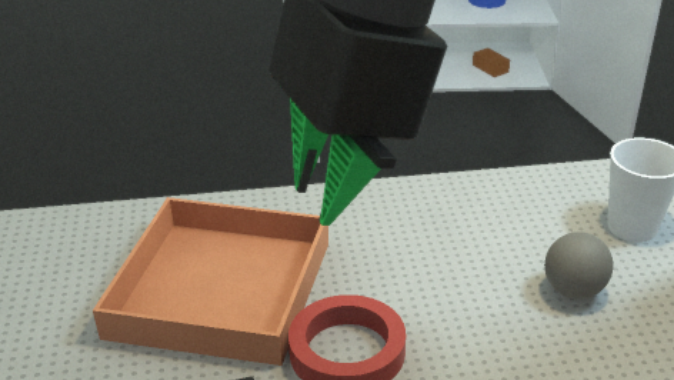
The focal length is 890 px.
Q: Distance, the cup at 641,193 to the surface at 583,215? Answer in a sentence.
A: The Euclidean distance from the cup at 641,193 to the surface at 583,215 measures 98 mm.
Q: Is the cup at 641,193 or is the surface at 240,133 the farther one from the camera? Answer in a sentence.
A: As for the cup at 641,193 and the surface at 240,133, the farther away is the surface at 240,133.
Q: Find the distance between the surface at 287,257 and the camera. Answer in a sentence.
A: Relative to the camera, the surface at 287,257 sits at a depth of 939 mm.
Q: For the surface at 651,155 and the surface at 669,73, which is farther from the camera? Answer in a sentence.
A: As for the surface at 651,155 and the surface at 669,73, the farther away is the surface at 669,73.
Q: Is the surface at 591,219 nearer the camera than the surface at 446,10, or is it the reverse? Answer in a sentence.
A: Between the surface at 591,219 and the surface at 446,10, the one that comes first in depth is the surface at 591,219.
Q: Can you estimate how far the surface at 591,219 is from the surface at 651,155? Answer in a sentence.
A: The distance from the surface at 651,155 to the surface at 591,219 is 95 mm.
